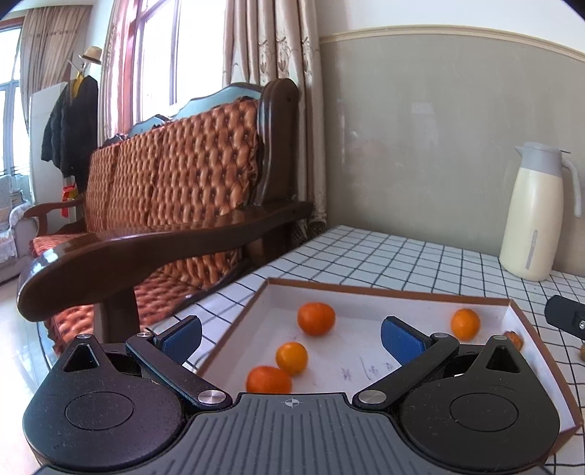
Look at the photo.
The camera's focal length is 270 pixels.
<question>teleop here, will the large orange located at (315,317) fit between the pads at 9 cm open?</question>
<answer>Yes</answer>
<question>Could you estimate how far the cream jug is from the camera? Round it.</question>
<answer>40 cm</answer>
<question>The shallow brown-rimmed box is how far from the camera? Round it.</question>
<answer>29 cm</answer>
